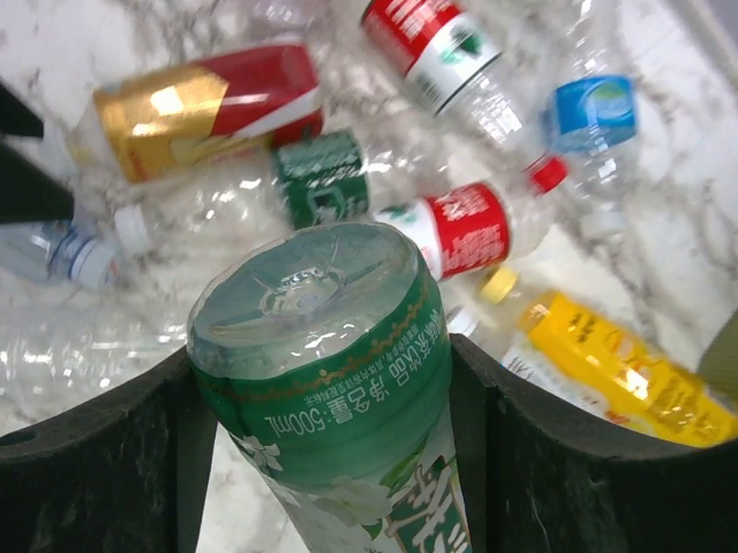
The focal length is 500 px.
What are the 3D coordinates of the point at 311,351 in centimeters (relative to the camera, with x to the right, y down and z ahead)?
(-1.2, 1.6, 10.4)

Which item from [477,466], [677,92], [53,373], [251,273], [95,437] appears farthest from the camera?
[677,92]

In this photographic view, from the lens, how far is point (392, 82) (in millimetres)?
408

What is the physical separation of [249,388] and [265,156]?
0.267m

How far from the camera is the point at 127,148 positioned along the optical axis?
306mm

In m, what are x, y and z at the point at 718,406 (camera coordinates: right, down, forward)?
(0.252, 0.094, 0.362)

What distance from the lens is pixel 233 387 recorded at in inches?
4.23

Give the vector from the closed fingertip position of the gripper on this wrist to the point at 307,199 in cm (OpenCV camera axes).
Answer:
(-3.0, -6.9, 17.6)

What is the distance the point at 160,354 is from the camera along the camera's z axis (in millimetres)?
353

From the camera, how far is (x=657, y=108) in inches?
17.99

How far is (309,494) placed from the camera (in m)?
0.123

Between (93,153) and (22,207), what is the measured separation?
187 mm

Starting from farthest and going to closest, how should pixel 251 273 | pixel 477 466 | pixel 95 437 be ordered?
pixel 251 273 → pixel 477 466 → pixel 95 437

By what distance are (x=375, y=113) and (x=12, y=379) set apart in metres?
0.328

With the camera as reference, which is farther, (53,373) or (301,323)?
(53,373)

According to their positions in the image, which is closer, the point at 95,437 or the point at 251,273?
the point at 95,437

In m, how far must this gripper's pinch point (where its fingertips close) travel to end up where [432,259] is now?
0.197

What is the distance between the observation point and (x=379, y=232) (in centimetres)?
14.2

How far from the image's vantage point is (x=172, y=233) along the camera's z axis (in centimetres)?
36.2

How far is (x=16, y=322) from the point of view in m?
0.336

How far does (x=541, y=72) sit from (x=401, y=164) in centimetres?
15.5

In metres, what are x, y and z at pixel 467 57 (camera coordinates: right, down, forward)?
(0.069, -0.155, 0.353)

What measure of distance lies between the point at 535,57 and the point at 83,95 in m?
0.367

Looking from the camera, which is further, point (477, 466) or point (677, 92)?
point (677, 92)

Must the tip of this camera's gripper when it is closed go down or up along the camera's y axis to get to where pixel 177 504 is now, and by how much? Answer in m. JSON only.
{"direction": "down", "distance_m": 0.028}

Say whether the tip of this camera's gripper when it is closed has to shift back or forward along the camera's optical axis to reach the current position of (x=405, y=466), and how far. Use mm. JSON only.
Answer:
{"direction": "back", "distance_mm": 24}

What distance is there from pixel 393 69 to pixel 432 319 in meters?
0.338
